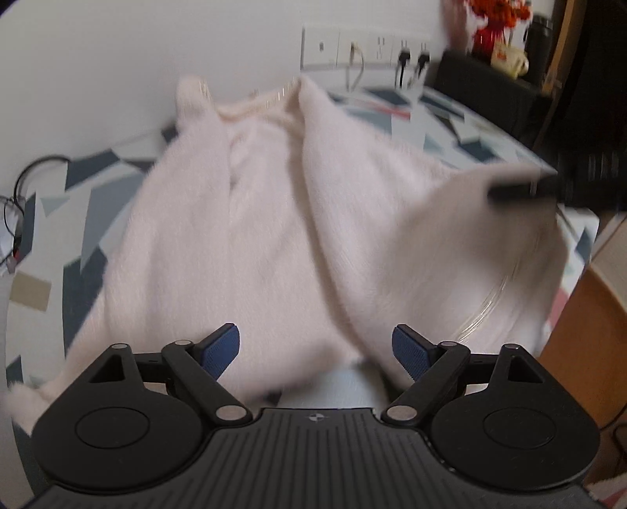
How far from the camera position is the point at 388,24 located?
0.50m

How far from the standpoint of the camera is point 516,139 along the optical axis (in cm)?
57.0

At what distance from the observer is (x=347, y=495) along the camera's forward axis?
3.7 centimetres

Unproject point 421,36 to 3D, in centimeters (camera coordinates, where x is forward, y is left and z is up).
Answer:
(56.3, -28.4, 58.2)

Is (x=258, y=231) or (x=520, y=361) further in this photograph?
(x=258, y=231)

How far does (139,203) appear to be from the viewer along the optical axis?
0.23m

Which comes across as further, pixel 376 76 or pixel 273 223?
pixel 376 76

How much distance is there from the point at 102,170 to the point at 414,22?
0.76m

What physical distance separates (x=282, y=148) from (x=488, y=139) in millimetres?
457

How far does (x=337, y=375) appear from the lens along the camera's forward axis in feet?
0.66

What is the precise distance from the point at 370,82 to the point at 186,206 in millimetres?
582

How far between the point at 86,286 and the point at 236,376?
192 millimetres

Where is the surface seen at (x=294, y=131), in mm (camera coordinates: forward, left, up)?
(400, 28, 185)

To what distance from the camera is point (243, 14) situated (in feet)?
1.15

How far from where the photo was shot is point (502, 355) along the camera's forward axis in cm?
8.0

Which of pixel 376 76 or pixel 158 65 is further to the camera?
pixel 376 76

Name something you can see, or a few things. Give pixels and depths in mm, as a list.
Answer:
- patterned table [86, 204]: 303 mm
- dark box [490, 82]: 543 mm
- cream fuzzy sweater [274, 235]: 277 mm

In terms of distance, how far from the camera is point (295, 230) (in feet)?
0.93
